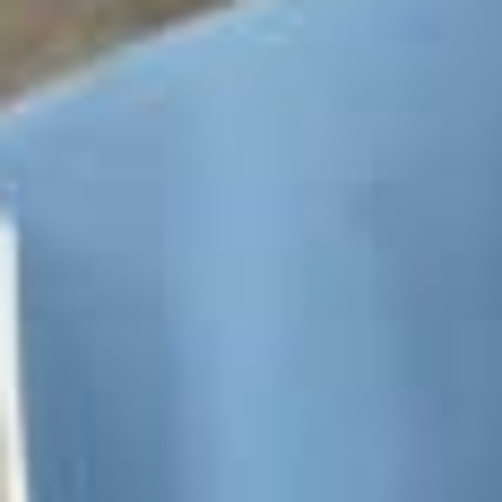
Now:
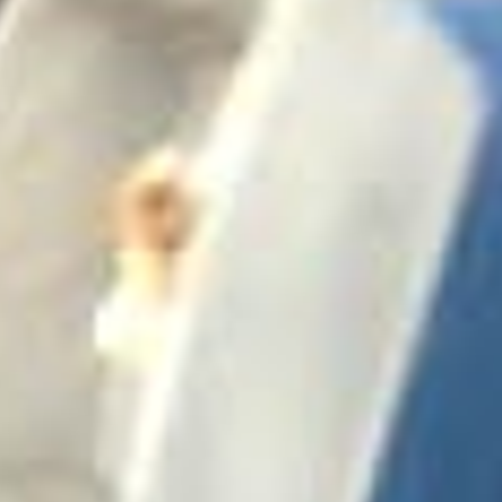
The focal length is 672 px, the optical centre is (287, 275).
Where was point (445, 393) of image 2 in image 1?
out of view
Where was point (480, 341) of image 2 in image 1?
[67, 472]
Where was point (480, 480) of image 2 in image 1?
out of view
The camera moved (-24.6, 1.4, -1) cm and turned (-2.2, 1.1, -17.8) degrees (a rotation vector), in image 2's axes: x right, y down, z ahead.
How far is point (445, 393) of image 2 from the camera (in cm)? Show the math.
Same point in image 1: out of view, so can't triangulate
Depth by eye ≈ 34.7 cm
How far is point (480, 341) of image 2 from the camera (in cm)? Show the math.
Same point in image 1: (67, 472)
Lens distortion: too large to triangulate
Depth by eye ≈ 34.3 cm
